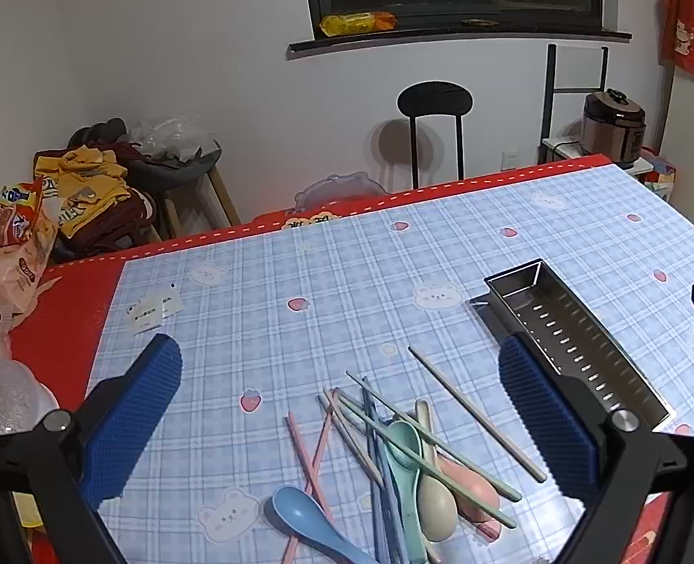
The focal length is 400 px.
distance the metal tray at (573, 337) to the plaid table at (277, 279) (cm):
42.3
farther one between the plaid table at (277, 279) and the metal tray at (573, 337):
plaid table
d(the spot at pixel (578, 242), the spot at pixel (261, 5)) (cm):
112.7
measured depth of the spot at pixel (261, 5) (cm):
100.7
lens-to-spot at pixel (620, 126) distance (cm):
113.9
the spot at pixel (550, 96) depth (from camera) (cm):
140.7
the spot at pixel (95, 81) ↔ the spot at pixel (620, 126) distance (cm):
189.4
